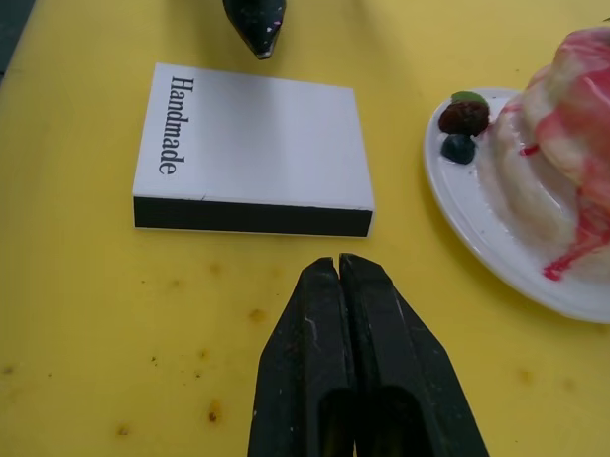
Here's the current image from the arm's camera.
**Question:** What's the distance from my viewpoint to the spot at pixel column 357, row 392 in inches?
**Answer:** 2.4 inches.

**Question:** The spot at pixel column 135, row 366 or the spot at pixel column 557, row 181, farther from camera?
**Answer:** The spot at pixel column 557, row 181.

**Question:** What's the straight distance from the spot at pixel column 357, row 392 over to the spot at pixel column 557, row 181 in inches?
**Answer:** 4.5 inches.

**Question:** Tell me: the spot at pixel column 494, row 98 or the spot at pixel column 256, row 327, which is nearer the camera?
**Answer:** The spot at pixel column 256, row 327.

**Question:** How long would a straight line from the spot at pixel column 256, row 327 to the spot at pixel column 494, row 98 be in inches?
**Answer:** 6.1 inches.

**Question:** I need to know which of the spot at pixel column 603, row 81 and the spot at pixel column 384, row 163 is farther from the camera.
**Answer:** The spot at pixel column 384, row 163.

